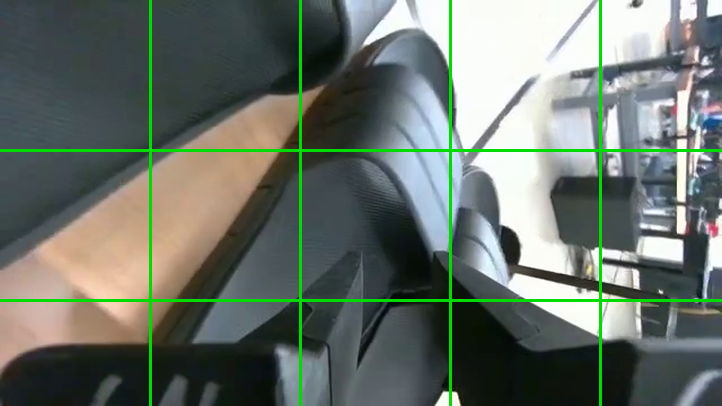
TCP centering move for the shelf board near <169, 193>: left by 86mm, up by 11mm
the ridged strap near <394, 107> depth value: 163mm
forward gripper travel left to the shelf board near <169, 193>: 35mm
